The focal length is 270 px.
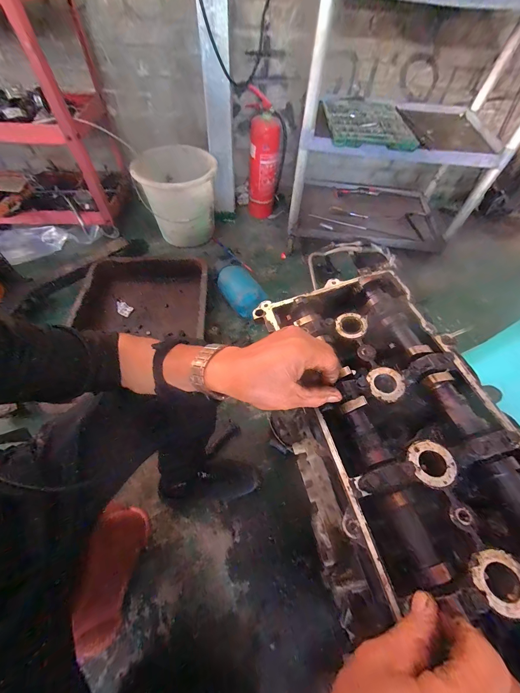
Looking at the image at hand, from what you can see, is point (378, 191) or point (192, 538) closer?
point (192, 538)

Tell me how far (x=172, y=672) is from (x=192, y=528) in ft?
0.751

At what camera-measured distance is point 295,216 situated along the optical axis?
1.099m

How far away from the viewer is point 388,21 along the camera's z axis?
3.048 ft

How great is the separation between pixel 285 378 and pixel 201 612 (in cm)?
64.2

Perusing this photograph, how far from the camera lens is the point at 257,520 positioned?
0.644m

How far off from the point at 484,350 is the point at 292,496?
0.581 metres

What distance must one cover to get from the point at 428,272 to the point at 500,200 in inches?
20.57

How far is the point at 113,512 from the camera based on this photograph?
648mm

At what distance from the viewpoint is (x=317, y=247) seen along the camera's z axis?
1.163m

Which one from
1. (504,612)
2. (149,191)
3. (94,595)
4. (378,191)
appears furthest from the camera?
(378,191)

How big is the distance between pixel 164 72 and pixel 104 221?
632mm

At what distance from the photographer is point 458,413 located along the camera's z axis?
0.257 m

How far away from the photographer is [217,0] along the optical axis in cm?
75.5

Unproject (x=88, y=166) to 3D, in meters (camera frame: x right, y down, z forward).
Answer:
(-0.696, -0.734, 1.079)

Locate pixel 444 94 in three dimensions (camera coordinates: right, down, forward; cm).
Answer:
(76.9, -105.0, 110.3)

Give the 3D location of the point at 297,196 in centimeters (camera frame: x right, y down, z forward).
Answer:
(14.5, -58.7, 103.8)

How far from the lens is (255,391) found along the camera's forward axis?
0.821 feet

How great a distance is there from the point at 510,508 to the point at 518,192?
168.6 cm

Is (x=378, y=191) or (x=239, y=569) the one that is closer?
(x=239, y=569)

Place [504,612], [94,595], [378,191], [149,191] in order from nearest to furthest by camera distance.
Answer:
[504,612]
[94,595]
[149,191]
[378,191]

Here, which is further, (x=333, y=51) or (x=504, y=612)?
(x=333, y=51)

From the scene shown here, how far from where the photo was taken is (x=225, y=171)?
3.579 feet
